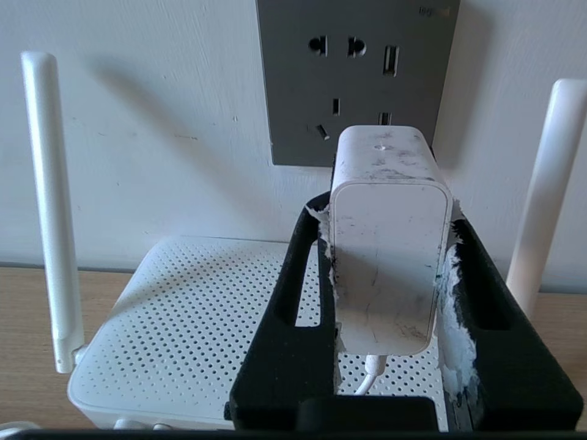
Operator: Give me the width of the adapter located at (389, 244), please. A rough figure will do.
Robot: Around 3 centimeters, I'd say.
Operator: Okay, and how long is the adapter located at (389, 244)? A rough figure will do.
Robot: It's about 7 centimeters long.
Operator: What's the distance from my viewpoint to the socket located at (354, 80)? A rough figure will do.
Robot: Estimated at 20 centimeters.
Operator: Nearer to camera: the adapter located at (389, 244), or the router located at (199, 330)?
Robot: I'd say the adapter.
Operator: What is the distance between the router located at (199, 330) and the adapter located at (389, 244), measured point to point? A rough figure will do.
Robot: Somewhere around 17 centimeters.
